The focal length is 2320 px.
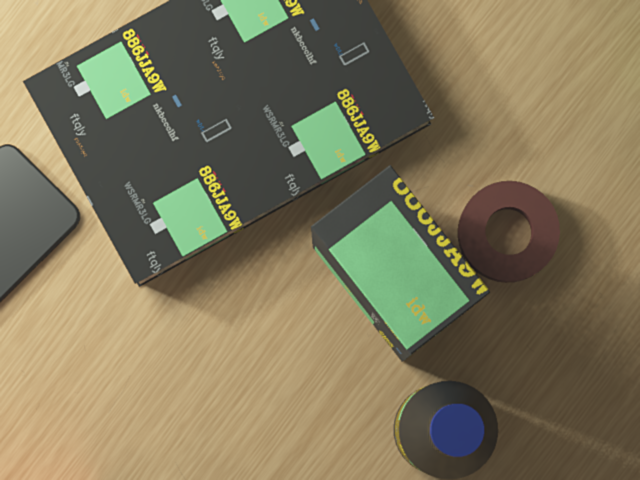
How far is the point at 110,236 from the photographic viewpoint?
5.007 ft

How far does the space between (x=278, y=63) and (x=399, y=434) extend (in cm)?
27.2

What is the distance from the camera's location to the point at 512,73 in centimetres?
156.9

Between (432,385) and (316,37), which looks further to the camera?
(316,37)

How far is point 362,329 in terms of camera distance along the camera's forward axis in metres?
1.555

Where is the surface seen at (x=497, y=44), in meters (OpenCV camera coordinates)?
(0.120, -0.132, 1.570)

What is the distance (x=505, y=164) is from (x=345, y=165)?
0.372 ft

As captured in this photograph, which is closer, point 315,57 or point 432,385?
point 432,385

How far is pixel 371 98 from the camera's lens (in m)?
1.533

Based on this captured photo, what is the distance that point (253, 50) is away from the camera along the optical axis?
1536 millimetres

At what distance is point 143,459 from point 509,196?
0.985 ft

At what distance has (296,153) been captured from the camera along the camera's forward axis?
60.24 inches

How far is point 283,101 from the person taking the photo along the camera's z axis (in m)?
1.533

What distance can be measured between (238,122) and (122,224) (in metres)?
0.102

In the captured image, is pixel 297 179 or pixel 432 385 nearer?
pixel 432 385

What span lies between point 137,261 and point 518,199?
25.6 centimetres

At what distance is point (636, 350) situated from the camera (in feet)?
5.096

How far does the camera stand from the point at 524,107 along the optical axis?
156.7 cm

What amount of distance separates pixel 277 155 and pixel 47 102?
6.14 inches

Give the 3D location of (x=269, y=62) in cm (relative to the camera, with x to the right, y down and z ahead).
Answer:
(-3.3, -11.7, 153.5)

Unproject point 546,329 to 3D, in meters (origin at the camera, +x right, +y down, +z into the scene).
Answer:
(0.152, 0.060, 1.555)
